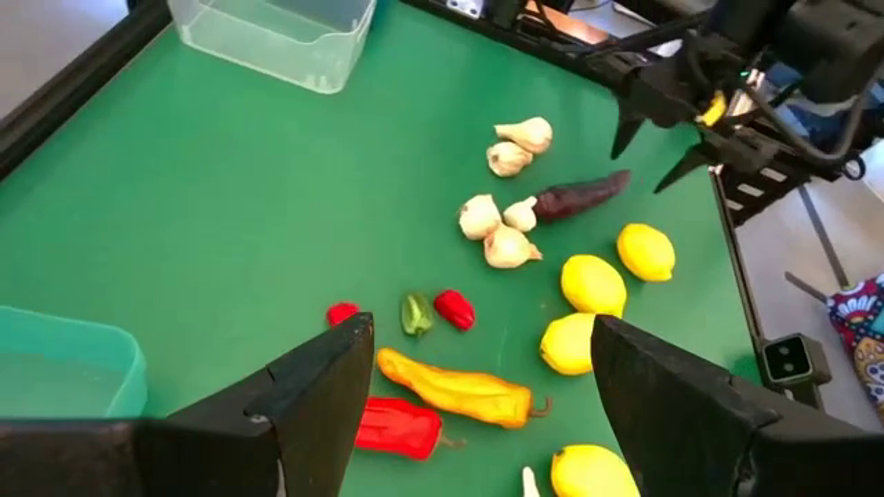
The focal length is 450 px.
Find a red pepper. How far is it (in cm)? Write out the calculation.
Pixel: (452, 305)
Edge pixels: (439, 295), (472, 324)
Span in the image = √((472 - 439)² + (324 - 295)²) = 44 px
Physical span ≈ 3.8 cm
Distance = focal length · physical span / span in the image = 450 · 3.8 / 44 = 38.9 cm
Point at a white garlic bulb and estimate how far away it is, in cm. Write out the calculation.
Pixel: (507, 156)
Edge pixels: (494, 145), (520, 170)
Span in the image = √((520 - 494)² + (170 - 145)²) = 36 px
Physical span ≈ 4.0 cm
Distance = focal length · physical span / span in the image = 450 · 4.0 / 36 = 50.0 cm
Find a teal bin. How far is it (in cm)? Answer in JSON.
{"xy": [72, 361], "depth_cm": 28.5}
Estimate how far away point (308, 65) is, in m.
0.469
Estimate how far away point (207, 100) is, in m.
0.441
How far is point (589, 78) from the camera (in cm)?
69.1
